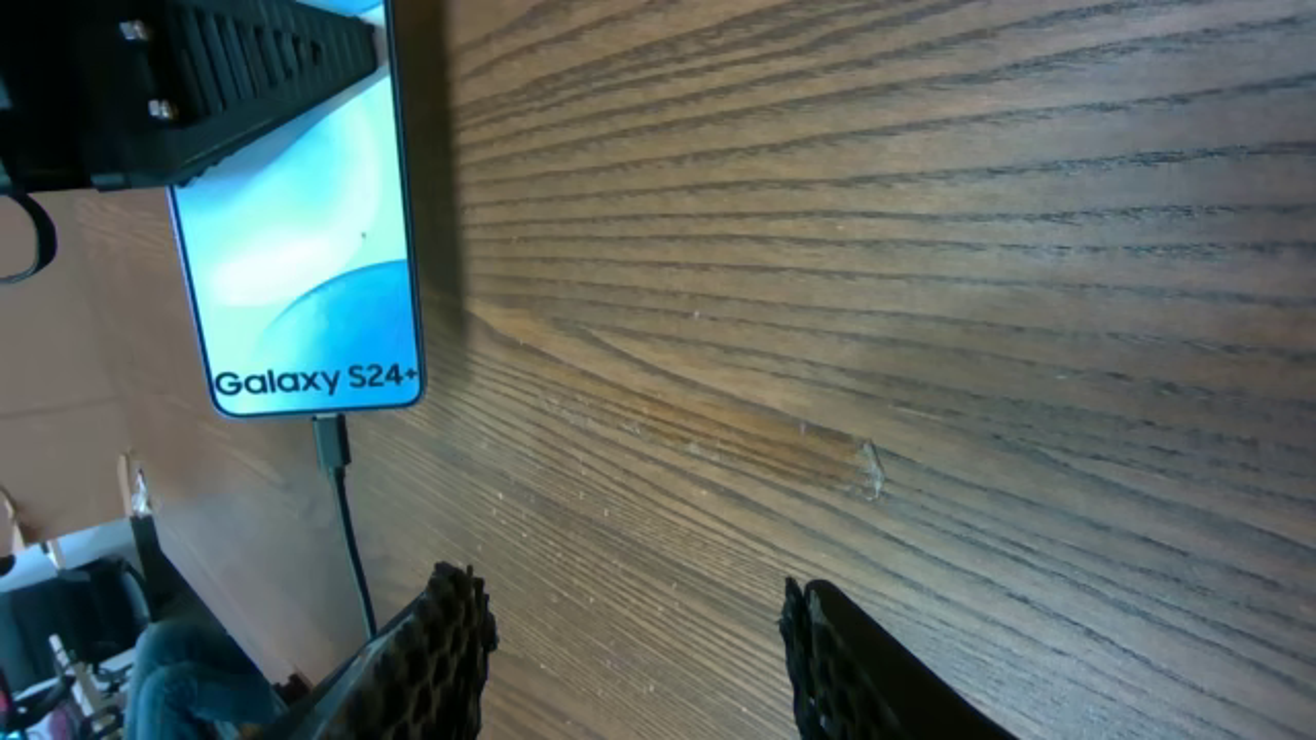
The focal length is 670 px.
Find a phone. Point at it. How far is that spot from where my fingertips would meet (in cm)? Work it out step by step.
Where the fingertips would meet: pixel (651, 611), depth ≈ 9.5 cm
Phone: pixel (295, 214), depth ≈ 22.8 cm
Ahead = object depth - fingertip depth = 22.8 - 9.5 = 13.3 cm
Right of the fingertips ≈ -12.2 cm
Down from the fingertips ≈ -8.7 cm
Straight-line distance = sqrt(ahead^2 + right^2 + down^2) = sqrt(13.3^2 + (-12.2)^2 + (-8.7)^2) = 20.0 cm
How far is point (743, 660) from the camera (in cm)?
21.4
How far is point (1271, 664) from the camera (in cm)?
12.5
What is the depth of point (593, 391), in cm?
23.0
